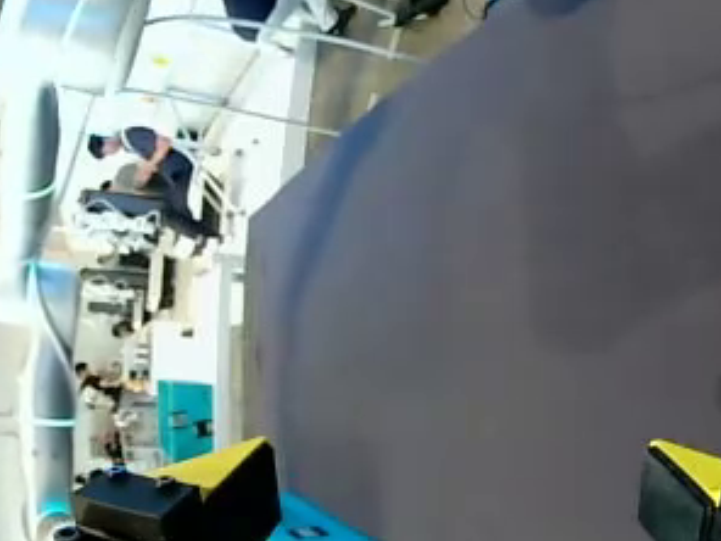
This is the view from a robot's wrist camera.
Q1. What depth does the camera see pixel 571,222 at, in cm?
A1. 42.4

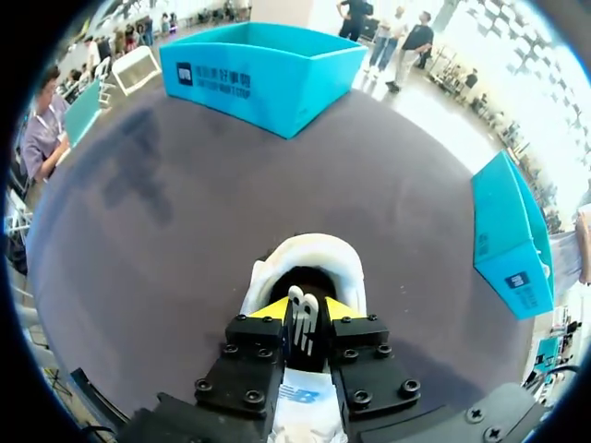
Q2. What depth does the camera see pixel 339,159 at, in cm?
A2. 28.9

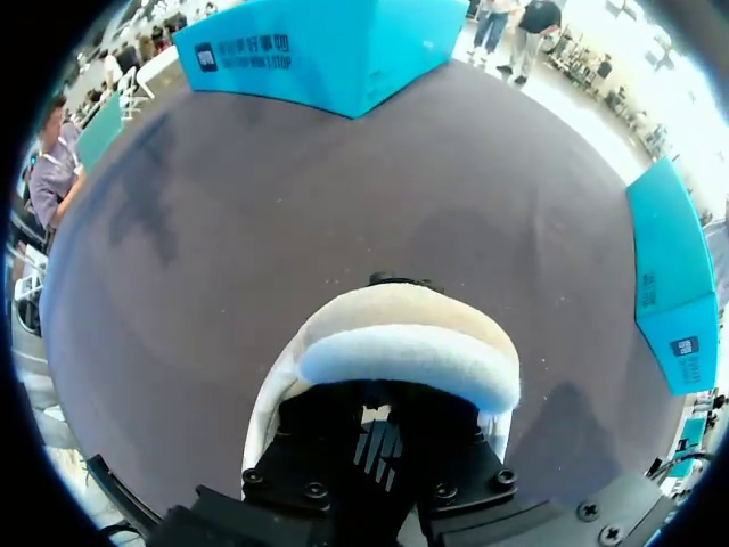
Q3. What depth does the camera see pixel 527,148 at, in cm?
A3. 21.8

